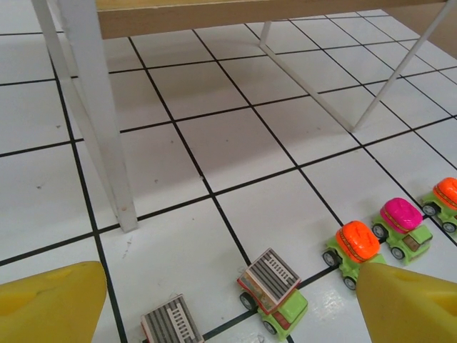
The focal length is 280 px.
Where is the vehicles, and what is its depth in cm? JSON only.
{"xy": [355, 243], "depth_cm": 21.0}
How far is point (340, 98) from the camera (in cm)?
39.0
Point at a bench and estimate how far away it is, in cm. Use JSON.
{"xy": [235, 17], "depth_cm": 13.7}
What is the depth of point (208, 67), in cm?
37.9
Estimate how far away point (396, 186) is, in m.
0.30
